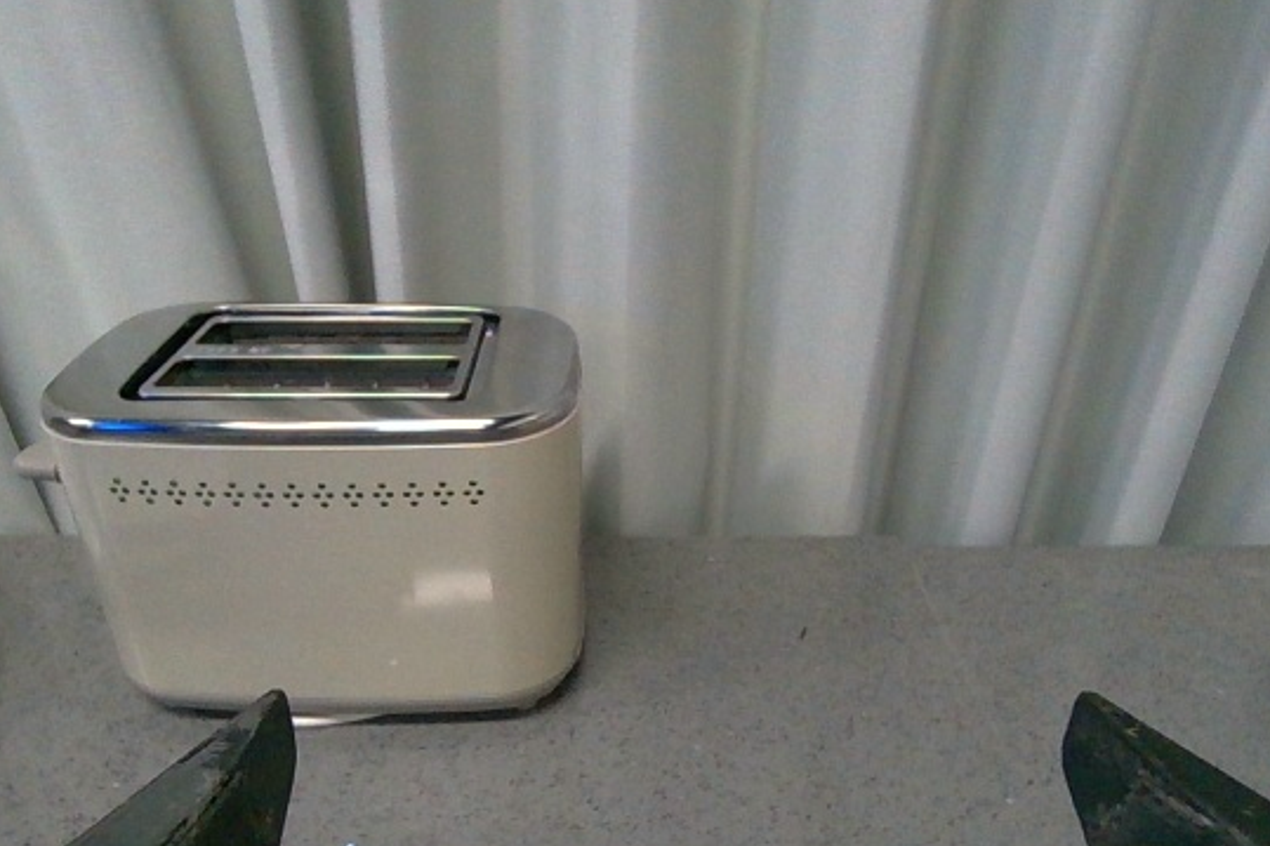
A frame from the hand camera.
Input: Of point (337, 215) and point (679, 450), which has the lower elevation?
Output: point (679, 450)
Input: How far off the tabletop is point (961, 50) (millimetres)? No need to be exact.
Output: 308
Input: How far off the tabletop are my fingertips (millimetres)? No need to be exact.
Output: 281
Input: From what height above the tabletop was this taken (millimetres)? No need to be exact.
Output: 351
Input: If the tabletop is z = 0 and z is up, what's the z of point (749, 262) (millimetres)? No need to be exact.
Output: 180
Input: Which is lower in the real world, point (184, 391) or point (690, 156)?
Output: point (184, 391)
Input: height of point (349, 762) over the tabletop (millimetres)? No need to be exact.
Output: 0
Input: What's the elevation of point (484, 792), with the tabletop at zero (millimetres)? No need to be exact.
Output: 0
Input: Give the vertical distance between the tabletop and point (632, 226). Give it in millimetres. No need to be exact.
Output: 213
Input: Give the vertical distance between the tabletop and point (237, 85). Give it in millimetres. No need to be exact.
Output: 291
